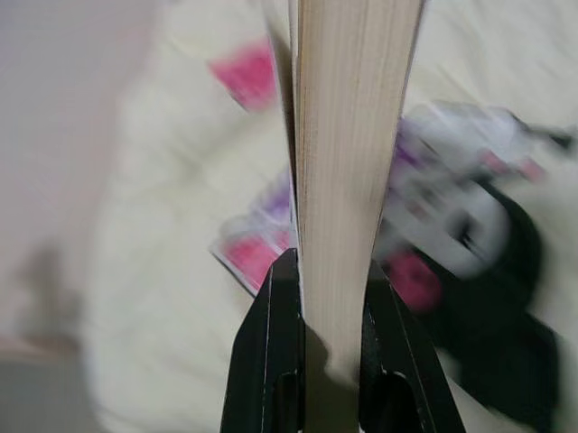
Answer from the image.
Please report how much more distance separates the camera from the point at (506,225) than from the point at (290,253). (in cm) around 11.0 centimeters
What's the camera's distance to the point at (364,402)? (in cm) around 7.2 centimeters
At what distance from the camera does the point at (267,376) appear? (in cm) around 6.3 centimeters
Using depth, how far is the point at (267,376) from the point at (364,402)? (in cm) around 2.2 centimeters
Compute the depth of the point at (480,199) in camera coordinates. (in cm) around 21.6 centimeters
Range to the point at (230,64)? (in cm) around 33.4 centimeters
